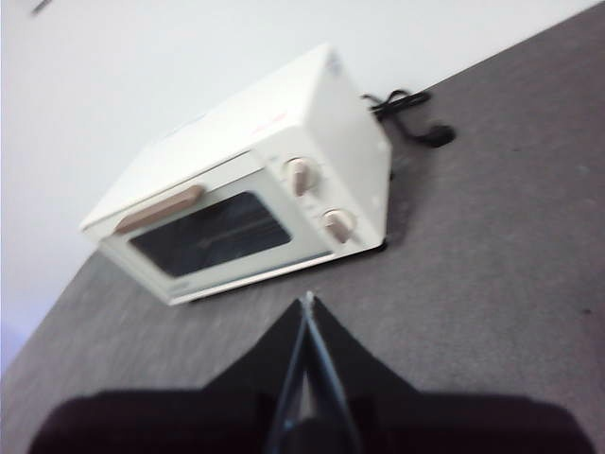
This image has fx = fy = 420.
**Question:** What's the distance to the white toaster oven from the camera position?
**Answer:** roughly 432 mm

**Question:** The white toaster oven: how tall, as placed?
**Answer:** roughly 206 mm

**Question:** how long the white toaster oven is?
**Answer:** roughly 409 mm

